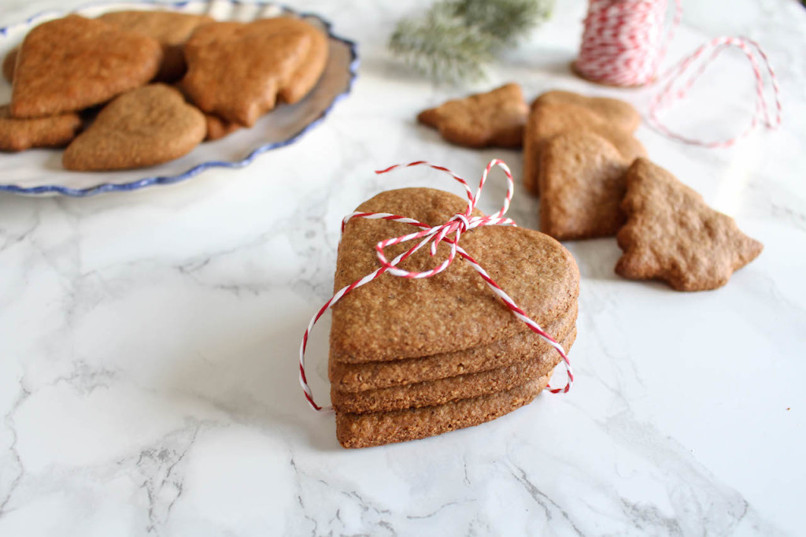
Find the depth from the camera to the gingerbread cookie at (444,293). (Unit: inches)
9.3 in

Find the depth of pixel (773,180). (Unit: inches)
13.8 in

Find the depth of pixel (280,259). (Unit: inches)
12.0 in

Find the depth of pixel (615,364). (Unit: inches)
10.6 in

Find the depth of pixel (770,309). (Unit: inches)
11.5 in

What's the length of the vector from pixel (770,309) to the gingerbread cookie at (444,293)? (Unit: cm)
12.1 cm

